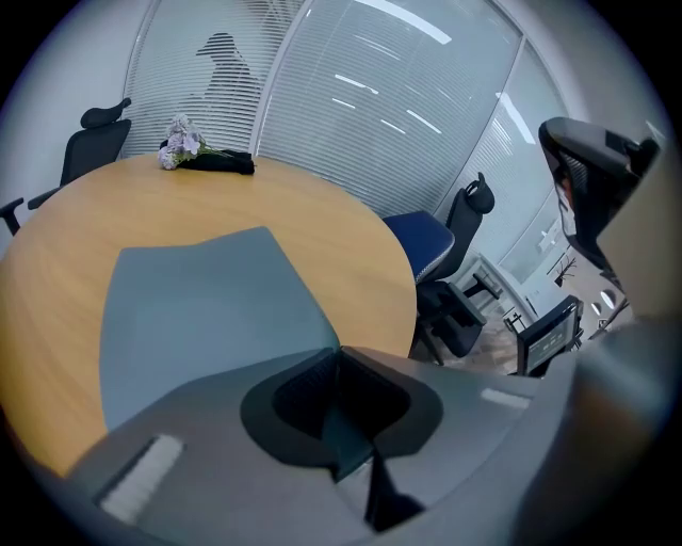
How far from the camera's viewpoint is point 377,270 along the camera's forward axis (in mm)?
256

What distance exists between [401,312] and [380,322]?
0.142 ft

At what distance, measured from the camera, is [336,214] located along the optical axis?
0.373 m

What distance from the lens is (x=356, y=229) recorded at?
350mm

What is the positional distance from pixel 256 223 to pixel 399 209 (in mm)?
898

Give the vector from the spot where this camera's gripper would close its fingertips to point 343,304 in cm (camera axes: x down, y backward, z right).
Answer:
(-1.4, -6.3, 0.2)

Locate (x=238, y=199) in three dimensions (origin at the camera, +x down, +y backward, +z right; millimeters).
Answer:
(-130, -263, -182)

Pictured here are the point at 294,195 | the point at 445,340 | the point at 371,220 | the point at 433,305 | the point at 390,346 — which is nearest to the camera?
the point at 390,346

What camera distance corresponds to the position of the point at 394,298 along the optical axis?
217mm

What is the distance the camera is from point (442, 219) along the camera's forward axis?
94.1cm

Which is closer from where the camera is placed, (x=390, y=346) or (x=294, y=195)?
(x=390, y=346)

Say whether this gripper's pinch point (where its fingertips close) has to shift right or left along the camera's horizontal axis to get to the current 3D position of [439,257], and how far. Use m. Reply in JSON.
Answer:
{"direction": "right", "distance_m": 0.381}

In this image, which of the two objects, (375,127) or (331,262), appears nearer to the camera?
(331,262)

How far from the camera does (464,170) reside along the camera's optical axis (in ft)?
2.351

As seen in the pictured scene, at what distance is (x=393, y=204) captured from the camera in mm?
879

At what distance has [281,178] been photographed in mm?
461

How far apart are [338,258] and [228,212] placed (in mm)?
190

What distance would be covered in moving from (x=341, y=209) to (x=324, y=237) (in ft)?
0.614

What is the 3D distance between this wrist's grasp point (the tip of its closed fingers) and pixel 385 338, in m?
0.070

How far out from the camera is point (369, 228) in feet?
1.269

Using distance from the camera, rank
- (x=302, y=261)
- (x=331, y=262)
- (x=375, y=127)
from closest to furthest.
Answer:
(x=302, y=261) → (x=331, y=262) → (x=375, y=127)

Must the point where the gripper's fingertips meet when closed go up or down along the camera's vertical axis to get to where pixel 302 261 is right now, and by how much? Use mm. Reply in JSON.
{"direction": "up", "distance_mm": 62}

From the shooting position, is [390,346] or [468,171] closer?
[390,346]

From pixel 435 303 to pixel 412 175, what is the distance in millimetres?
731

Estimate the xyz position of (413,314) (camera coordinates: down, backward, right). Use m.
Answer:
(0.064, -0.207, 0.112)

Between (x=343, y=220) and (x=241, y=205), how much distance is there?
22.0cm

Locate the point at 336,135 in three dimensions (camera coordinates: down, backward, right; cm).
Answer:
(-63.9, -64.1, 0.9)
